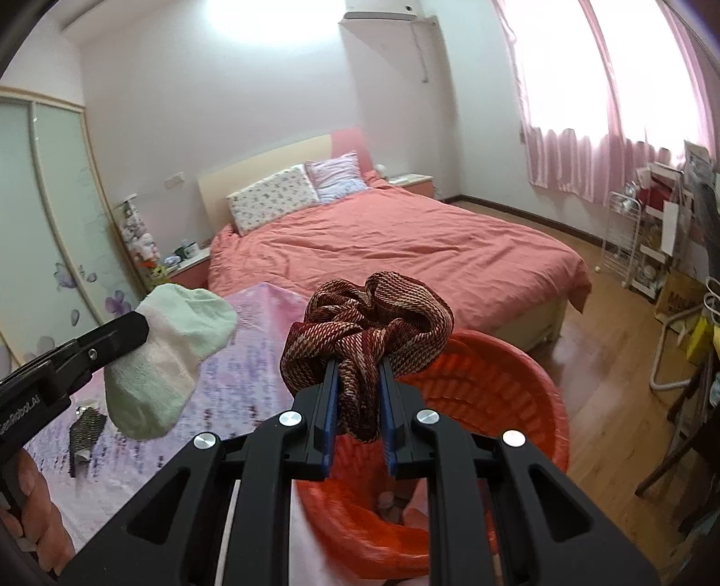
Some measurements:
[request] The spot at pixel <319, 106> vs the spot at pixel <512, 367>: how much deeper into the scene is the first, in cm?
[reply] 176.5 cm.
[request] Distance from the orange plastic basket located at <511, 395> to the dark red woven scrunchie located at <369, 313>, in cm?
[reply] 25.5 cm.
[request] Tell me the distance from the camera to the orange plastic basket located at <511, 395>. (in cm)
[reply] 28.4 cm.
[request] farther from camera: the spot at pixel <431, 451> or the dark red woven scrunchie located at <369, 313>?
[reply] The dark red woven scrunchie located at <369, 313>.
